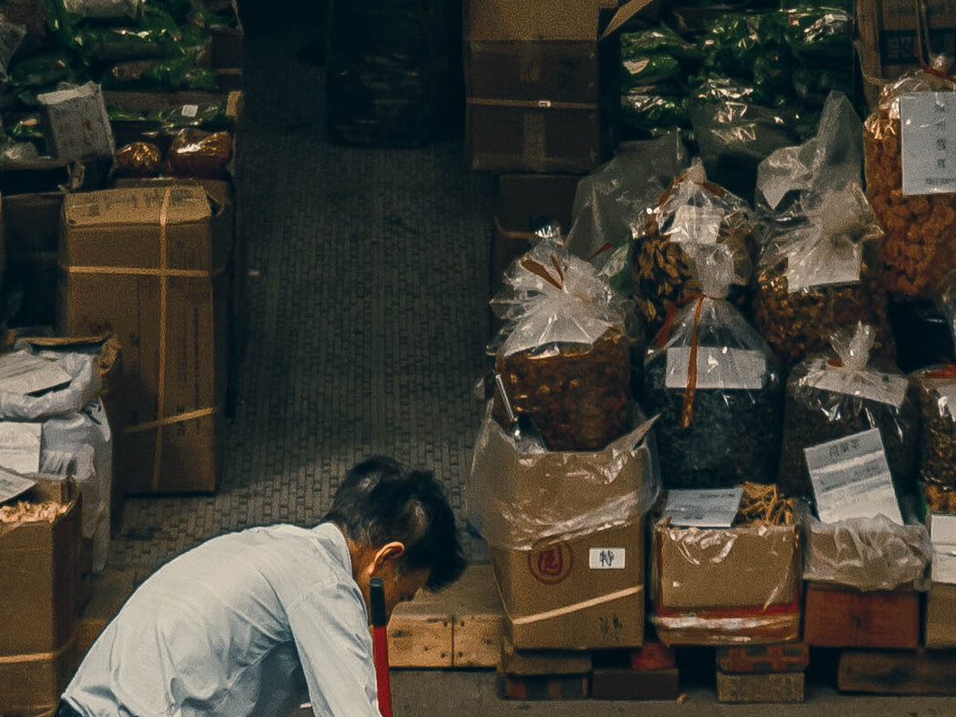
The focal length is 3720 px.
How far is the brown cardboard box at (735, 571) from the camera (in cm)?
997.7
